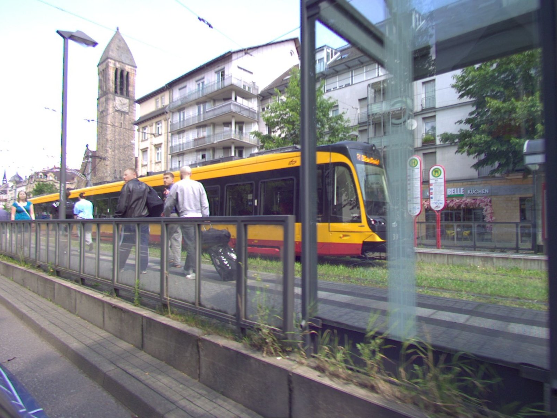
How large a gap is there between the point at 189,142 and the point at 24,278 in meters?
37.0

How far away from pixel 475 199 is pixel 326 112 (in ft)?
85.1

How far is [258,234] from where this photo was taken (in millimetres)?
10818

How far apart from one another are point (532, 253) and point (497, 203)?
49.9 feet

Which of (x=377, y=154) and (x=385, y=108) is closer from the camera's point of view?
(x=385, y=108)

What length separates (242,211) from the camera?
2.70 m

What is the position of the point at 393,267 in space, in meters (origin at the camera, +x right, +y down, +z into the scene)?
(3.01, 1.49, 9.04)

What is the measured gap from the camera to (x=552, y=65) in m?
1.46

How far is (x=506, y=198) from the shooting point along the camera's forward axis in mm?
23022

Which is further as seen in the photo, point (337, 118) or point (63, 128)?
point (63, 128)

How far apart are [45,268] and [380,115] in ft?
23.5

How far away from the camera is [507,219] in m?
23.0

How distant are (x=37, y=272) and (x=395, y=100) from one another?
7.05 meters

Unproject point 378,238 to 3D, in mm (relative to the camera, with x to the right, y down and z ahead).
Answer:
(2454, 693, 8431)

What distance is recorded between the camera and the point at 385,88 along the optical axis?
1984 millimetres

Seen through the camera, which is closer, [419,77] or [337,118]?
[419,77]

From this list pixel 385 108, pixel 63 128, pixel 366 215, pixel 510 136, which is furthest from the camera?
pixel 510 136

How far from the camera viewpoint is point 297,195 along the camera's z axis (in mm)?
2352

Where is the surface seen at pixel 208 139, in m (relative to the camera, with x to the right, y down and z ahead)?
(-7.70, -7.45, 38.64)

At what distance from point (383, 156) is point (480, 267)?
3.75 meters

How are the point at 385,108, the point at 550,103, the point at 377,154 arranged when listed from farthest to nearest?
the point at 377,154
the point at 385,108
the point at 550,103

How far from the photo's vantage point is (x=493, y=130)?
60.2 feet

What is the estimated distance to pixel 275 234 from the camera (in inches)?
407
